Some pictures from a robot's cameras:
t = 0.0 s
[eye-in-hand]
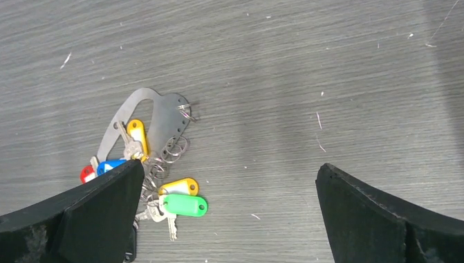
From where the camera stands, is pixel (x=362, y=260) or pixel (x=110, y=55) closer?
pixel (x=362, y=260)

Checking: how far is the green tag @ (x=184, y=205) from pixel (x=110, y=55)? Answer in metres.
0.195 metres

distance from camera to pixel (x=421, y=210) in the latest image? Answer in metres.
0.087 metres

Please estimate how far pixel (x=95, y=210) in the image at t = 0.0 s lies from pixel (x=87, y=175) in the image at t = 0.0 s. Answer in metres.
0.292 metres

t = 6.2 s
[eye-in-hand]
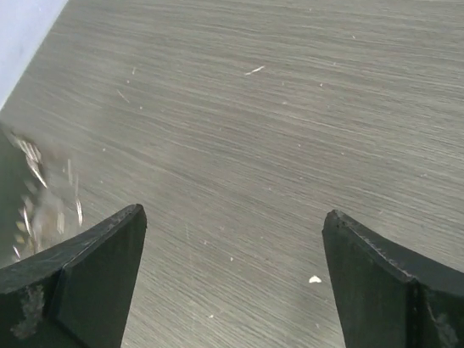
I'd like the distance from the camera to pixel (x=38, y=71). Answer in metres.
0.614 metres

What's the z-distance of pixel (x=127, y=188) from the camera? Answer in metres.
0.445 metres

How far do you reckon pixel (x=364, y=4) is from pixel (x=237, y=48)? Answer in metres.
0.152 metres

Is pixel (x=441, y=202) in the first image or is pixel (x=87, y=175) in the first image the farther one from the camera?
pixel (x=87, y=175) in the first image

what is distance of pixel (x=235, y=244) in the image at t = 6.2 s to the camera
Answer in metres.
0.363 metres

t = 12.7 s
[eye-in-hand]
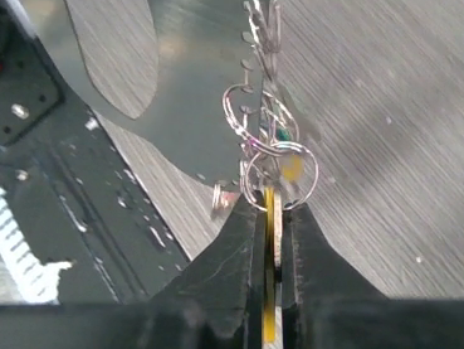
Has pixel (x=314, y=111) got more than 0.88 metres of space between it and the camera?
no

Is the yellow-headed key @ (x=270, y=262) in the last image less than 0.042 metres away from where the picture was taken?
no

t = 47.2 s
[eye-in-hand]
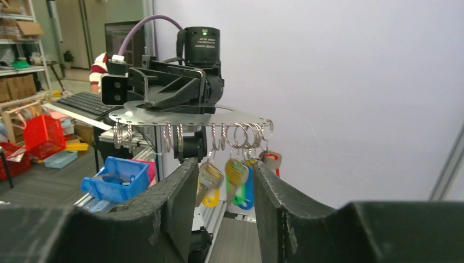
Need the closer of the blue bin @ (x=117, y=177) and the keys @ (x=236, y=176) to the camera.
the keys

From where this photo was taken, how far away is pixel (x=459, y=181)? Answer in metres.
0.734 metres

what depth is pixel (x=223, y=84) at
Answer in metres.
0.402 metres

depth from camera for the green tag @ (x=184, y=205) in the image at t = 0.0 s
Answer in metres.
0.320 metres

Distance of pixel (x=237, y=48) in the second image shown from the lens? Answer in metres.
0.450 metres

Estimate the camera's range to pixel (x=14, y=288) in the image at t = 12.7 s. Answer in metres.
0.452 metres

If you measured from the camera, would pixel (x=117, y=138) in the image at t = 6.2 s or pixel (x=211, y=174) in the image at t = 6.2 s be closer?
pixel (x=211, y=174) in the image at t = 6.2 s

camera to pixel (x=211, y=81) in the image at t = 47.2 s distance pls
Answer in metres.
0.369 metres

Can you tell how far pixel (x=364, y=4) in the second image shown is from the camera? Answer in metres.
0.395 metres

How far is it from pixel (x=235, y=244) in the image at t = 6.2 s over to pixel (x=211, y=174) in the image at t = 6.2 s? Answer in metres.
0.083 metres

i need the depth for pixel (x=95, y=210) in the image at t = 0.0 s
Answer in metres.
0.101 metres

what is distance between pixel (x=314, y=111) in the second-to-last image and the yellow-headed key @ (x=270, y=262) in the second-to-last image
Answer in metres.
0.297 metres

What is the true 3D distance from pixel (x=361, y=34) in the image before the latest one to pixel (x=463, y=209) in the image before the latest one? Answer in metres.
0.142 metres

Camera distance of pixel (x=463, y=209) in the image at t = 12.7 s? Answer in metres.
0.342 metres

